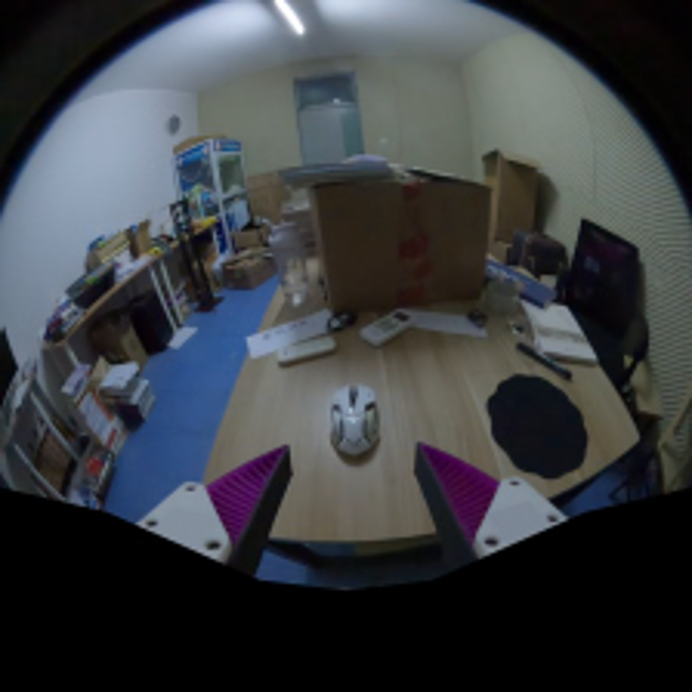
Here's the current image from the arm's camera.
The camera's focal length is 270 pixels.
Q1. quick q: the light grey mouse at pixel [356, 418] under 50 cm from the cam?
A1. yes

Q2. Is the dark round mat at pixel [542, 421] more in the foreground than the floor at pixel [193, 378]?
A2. yes

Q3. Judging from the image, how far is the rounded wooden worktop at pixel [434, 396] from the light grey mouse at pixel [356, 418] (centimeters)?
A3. 14.7 cm

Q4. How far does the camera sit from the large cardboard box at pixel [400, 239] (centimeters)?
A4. 55.2 cm

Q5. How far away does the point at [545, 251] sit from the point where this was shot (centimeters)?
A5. 146.1 cm

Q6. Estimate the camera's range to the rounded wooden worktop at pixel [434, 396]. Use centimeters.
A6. 42.5 cm

